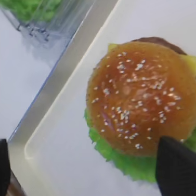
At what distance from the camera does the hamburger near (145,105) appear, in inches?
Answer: 6.9
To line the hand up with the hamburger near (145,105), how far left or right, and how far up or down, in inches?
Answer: 1.8 right, 0.3 up
